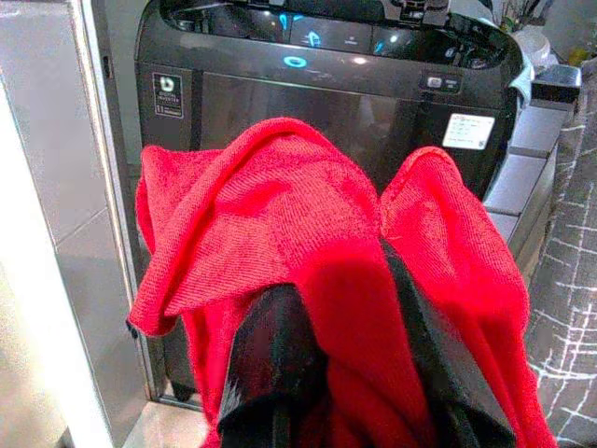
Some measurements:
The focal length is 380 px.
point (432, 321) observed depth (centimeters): 7
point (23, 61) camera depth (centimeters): 36
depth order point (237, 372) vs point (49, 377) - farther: point (49, 377)
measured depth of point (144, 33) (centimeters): 48
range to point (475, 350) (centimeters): 8
